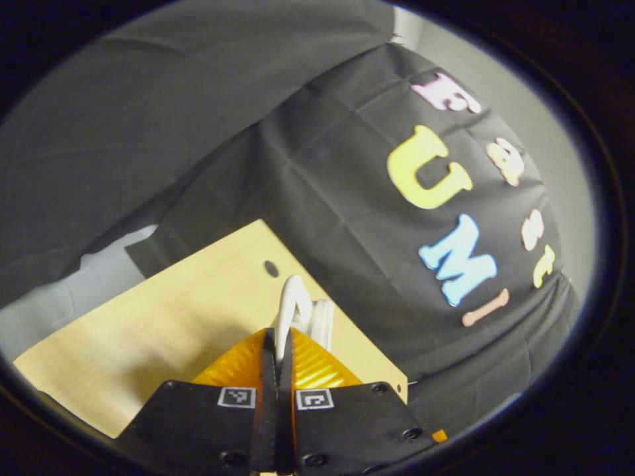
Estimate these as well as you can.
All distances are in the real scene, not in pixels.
1. What's the distance between pixel (269, 133) and pixel (430, 196)? Reply in plain English.
~864 mm
2. How far away from the viewer does pixel (430, 196) sit? Reply in plain English.
Maybe 867 mm.
3. What is the distance between pixel (206, 299) and pixel (302, 147), measured point to point? Reply in plain English.
roughly 859 mm
4. How far does the camera sit from pixel (278, 249)? Reply in plain English.
Pixel (278, 249) sits about 852 mm away.
5. What's the depth to pixel (302, 147)? Reply in plain English.
Roughly 934 mm from the viewpoint.
6. Taking pixel (206, 299) as the reference, how far behind it is pixel (376, 211) in depth? Reply in plain English.
Around 519 mm, I think.
7. Pixel (269, 133) vs pixel (124, 356), which is nearer the lens? Reply in plain English.
It's pixel (124, 356).
8. How long would a straight line from pixel (124, 356) to pixel (278, 249) be? Reply in plain English.
The distance is about 710 mm.
